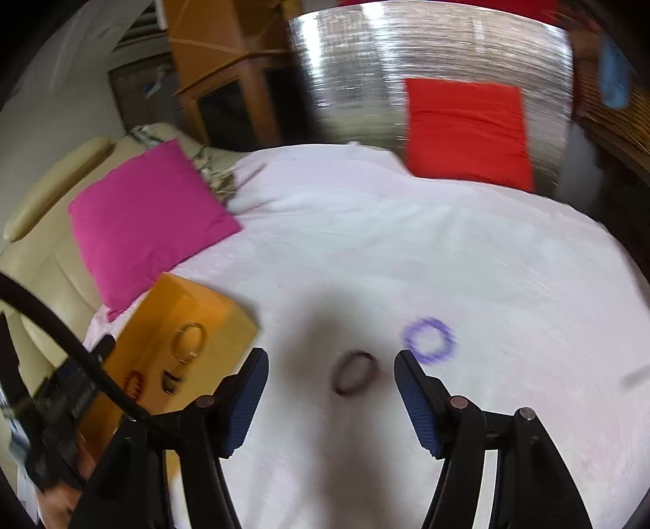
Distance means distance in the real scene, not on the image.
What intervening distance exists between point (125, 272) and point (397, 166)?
674 millimetres

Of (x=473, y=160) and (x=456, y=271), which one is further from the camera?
(x=473, y=160)

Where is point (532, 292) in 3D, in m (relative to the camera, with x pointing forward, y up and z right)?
(0.260, -0.007, 0.281)

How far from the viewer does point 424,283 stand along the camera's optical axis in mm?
310

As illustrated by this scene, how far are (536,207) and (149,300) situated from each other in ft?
2.591

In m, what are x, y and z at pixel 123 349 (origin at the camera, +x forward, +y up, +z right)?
(0.290, -0.100, -0.327)

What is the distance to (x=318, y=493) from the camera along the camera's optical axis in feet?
0.559

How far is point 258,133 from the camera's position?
772 millimetres

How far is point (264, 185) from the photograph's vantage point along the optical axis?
1.874 feet

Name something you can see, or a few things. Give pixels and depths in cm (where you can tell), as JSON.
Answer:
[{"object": "purple bracelet", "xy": [429, 340]}, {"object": "dark ring", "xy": [354, 372]}, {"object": "box", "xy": [211, 309]}, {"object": "pink-white blanket", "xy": [406, 252], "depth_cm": 36.2}]

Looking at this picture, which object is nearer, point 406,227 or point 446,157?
point 406,227

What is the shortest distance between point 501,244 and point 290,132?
0.842 m

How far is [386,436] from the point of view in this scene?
0.199 metres

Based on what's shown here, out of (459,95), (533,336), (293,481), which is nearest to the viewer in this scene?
(293,481)

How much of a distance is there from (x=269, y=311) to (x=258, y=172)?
420 millimetres

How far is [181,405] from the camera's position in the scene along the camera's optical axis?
8.05 inches

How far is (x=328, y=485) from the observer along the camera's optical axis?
0.175m

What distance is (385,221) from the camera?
17.06 inches
